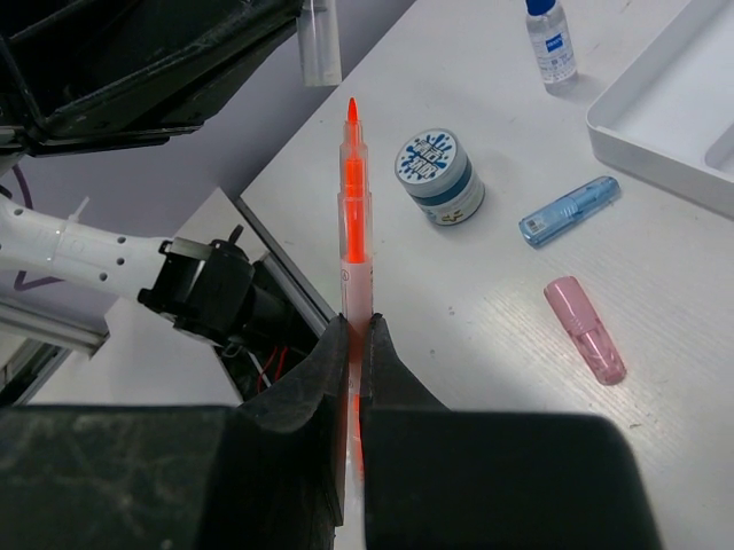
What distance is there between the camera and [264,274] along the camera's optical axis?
548 millimetres

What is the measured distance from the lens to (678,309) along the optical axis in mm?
311

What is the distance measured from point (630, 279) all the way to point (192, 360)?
48.1cm

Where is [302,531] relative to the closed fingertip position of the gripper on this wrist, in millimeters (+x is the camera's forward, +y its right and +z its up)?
(-85, -5, -18)

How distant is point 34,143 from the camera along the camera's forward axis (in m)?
0.129

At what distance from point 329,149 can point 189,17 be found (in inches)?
19.57

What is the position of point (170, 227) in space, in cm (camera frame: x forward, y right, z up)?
(67.8, -31.3, 6.7)

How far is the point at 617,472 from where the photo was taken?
0.031 meters

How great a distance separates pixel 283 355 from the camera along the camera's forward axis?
467 mm

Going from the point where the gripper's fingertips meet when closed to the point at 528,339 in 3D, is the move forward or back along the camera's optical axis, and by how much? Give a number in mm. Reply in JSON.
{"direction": "forward", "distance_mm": 206}

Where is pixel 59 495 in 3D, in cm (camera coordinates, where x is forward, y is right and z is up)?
(3.0, -2.2, -1.5)

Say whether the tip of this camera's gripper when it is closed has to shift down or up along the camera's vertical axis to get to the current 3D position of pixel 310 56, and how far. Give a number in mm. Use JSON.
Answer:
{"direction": "up", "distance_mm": 71}

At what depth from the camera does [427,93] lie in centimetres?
54.5

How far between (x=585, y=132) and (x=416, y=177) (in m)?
0.163

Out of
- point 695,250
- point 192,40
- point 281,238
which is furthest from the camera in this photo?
point 281,238

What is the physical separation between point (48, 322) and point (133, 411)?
2.463 ft

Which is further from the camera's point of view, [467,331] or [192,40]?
[467,331]

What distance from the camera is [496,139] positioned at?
460mm

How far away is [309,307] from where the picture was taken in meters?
0.488

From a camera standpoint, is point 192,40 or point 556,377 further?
point 556,377

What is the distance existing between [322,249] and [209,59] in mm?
410

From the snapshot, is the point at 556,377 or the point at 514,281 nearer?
the point at 556,377

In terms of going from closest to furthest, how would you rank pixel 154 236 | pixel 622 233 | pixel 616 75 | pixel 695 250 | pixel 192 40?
pixel 192 40
pixel 695 250
pixel 622 233
pixel 616 75
pixel 154 236

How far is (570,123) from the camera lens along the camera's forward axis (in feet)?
1.386

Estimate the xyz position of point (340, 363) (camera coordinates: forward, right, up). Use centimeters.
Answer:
(10.2, -0.8, -2.1)

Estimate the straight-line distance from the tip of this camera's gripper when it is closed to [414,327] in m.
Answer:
0.270

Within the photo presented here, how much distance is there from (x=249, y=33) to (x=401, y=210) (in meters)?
0.382
